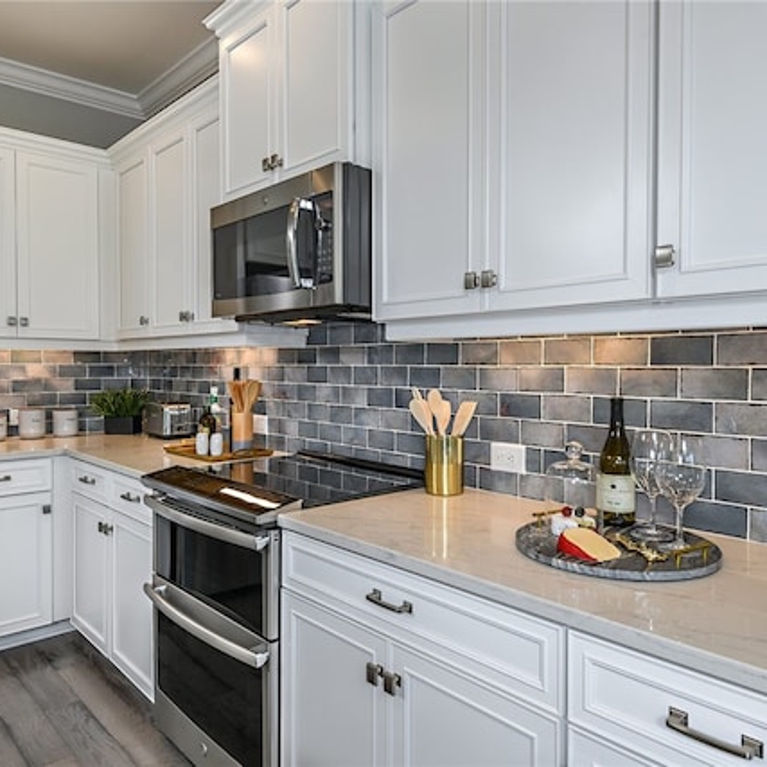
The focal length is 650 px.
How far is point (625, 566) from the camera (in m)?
1.275
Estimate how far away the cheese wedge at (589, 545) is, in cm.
131.2
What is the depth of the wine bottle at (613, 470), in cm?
154.2
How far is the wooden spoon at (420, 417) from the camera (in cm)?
197.4
